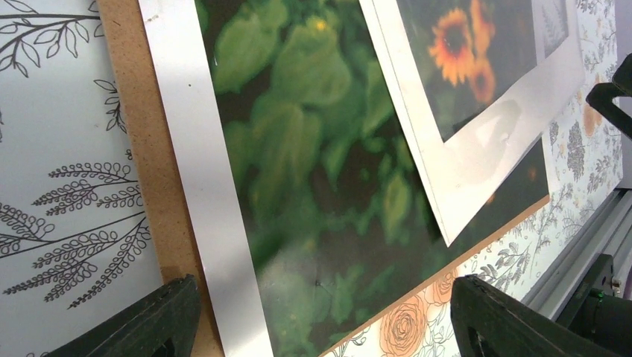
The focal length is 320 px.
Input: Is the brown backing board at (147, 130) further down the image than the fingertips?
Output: no
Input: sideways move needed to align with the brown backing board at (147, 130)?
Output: left: 50 mm
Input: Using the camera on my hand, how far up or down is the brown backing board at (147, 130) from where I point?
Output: up: 45 mm
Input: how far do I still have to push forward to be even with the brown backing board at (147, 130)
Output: about 15 mm
